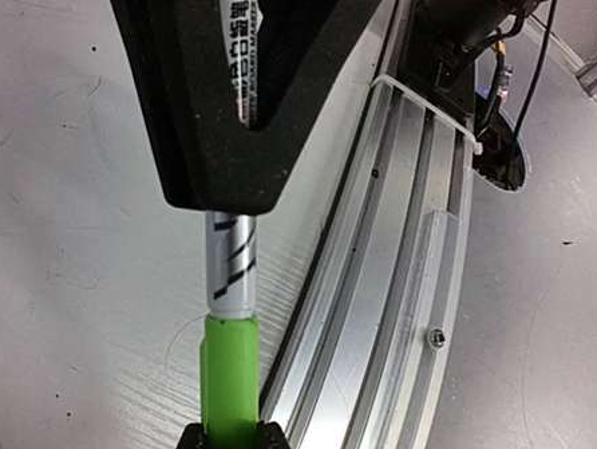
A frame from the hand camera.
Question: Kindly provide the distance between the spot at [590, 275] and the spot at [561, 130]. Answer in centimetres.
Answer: 16.4 centimetres

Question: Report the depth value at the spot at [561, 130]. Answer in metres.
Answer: 0.429 metres

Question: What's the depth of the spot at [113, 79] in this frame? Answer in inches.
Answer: 8.9 inches

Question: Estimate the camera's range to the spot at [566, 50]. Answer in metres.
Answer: 0.521 metres

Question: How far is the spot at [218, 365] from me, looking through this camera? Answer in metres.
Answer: 0.086 metres

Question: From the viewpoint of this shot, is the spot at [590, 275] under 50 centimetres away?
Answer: Yes

